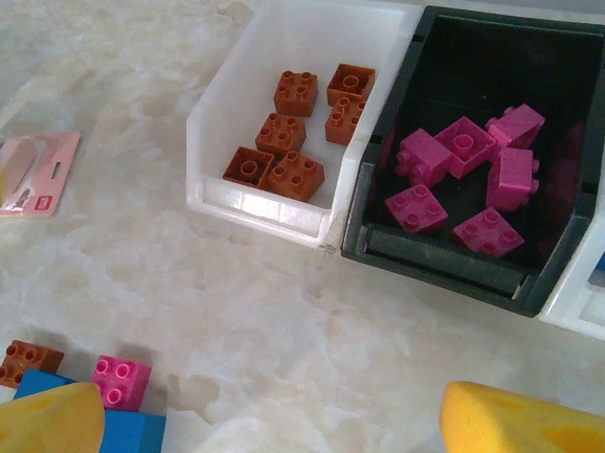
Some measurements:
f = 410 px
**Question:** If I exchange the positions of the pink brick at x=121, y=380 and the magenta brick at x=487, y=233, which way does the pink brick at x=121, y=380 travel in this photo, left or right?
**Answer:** right

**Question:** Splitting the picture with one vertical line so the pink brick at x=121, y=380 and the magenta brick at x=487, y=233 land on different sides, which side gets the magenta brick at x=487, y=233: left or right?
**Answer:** right

